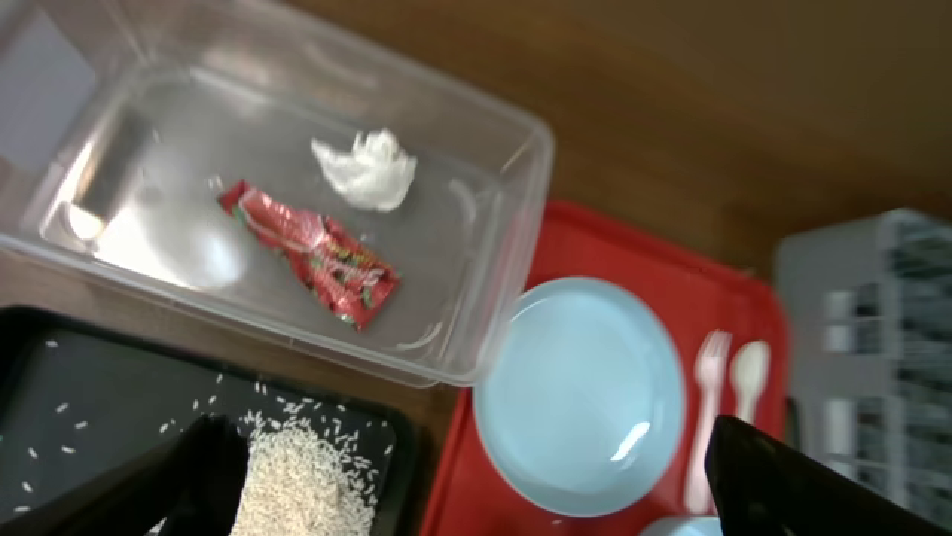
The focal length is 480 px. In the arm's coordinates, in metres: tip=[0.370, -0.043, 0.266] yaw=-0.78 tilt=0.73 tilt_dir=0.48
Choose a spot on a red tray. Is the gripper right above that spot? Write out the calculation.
Red tray: at (702, 298)
Going straight down, the gripper lands at: (374, 397)
Gap right in the picture ≈ 0.297 m
Gap up in the picture ≈ 0.092 m
Picture right, in the arm's axes = (cos(yaw), sin(yaw)) = (cos(-0.78), sin(-0.78)) = (0.711, -0.703)
Picture up, in the arm's axes = (-sin(yaw), cos(yaw)) = (0.703, 0.711)
Move = gap right × picture right + gap up × picture up = 0.297 × (0.711, -0.703) + 0.092 × (0.703, 0.711) = (0.276, -0.143) m
New position = tip + move = (0.370, -0.043) + (0.276, -0.143) = (0.646, -0.186) m
Distance to move = √(0.276² + (-0.143)²) = 0.311 m
Lined up (within 0.02 m)? 0.311 ≥ 0.02, so no
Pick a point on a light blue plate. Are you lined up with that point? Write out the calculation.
Light blue plate: at (580, 395)
Going straight down, the gripper lands at: (374, 397)
Gap right in the picture ≈ 0.166 m
Gap up in the picture ≈ 0.003 m
Picture right, in the arm's axes = (cos(yaw), sin(yaw)) = (cos(-0.78), sin(-0.78)) = (0.711, -0.703)
Picture up, in the arm's axes = (-sin(yaw), cos(yaw)) = (0.703, 0.711)
Move = gap right × picture right + gap up × picture up = 0.166 × (0.711, -0.703) + 0.003 × (0.703, 0.711) = (0.120, -0.115) m
New position = tip + move = (0.370, -0.043) + (0.120, -0.115) = (0.490, -0.158) m
Distance to move = √(0.120² + (-0.115)²) = 0.166 m
Lined up (within 0.02 m)? 0.166 ≥ 0.02, so no
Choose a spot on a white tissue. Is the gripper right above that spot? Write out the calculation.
White tissue: at (368, 173)
Going straight down, the gripper lands at: (374, 397)
Gap right in the picture ≈ -0.018 m
Gap up in the picture ≈ 0.156 m
Picture right, in the arm's axes = (cos(yaw), sin(yaw)) = (cos(-0.78), sin(-0.78)) = (0.711, -0.703)
Picture up, in the arm's axes = (-sin(yaw), cos(yaw)) = (0.703, 0.711)
Move = gap right × picture right + gap up × picture up = -0.018 × (0.711, -0.703) + 0.156 × (0.703, 0.711) = (0.097, 0.124) m
New position = tip + move = (0.370, -0.043) + (0.097, 0.124) = (0.467, 0.081) m
Distance to move = √(0.097² + 0.124²) = 0.157 m
Lined up (within 0.02 m)? 0.157 ≥ 0.02, so no
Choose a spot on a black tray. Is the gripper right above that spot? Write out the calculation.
Black tray: at (130, 384)
Going straight down, the gripper lands at: (374, 397)
Gap right in the picture ≈ -0.159 m
Gap up in the picture ≈ 0.006 m
Picture right, in the arm's axes = (cos(yaw), sin(yaw)) = (cos(-0.78), sin(-0.78)) = (0.711, -0.703)
Picture up, in the arm's axes = (-sin(yaw), cos(yaw)) = (0.703, 0.711)
Move = gap right × picture right + gap up × picture up = -0.159 × (0.711, -0.703) + 0.006 × (0.703, 0.711) = (-0.109, 0.116) m
New position = tip + move = (0.370, -0.043) + (-0.109, 0.116) = (0.261, 0.073) m
Distance to move = √((-0.109)² + 0.116²) = 0.159 m
Lined up (within 0.02 m)? 0.159 ≥ 0.02, so no
